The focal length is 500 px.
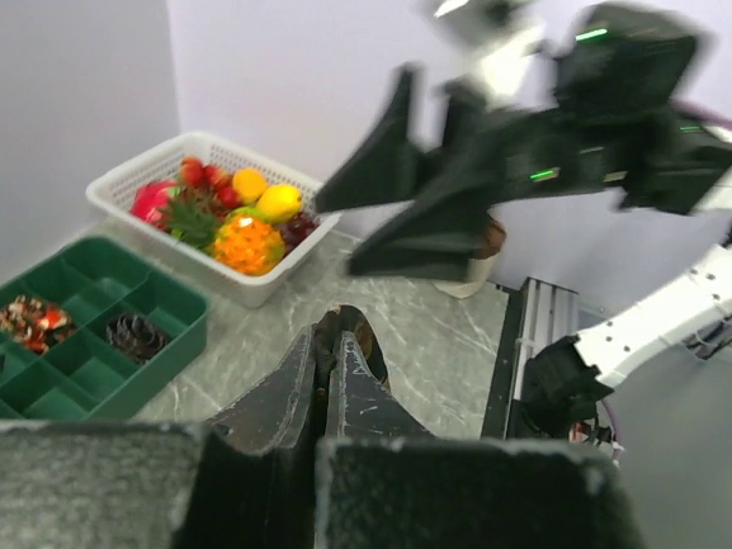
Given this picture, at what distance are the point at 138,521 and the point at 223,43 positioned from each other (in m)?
0.907

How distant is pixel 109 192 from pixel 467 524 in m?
0.864

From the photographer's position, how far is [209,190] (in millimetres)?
825

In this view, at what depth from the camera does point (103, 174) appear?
80.7 centimetres

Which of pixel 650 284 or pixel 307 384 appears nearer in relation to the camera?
pixel 307 384

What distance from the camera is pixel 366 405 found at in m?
0.088

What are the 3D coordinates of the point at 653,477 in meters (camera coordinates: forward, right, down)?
(0.668, 0.387, 0.273)

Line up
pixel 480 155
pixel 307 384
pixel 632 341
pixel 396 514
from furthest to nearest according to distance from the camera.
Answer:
pixel 632 341 > pixel 480 155 > pixel 307 384 > pixel 396 514

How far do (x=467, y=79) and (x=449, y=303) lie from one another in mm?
568

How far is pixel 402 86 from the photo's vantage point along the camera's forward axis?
1.124ft

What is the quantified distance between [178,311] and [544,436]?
0.539m

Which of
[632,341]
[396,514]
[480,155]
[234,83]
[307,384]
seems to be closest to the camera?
[396,514]

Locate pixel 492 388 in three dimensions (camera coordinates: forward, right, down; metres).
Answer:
(0.734, 0.186, 0.168)

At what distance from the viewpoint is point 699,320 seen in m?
0.522

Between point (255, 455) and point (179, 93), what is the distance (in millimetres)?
987

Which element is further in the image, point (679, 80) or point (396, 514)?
point (679, 80)

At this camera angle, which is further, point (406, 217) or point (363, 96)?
point (363, 96)

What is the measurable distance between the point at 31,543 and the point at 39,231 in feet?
2.771

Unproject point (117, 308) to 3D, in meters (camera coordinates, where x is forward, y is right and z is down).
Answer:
(0.648, -0.332, 0.045)

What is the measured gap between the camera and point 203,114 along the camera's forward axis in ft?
3.005

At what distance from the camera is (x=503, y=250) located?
35.33 inches

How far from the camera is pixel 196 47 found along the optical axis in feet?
2.741

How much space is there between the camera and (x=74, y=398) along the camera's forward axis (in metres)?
0.588
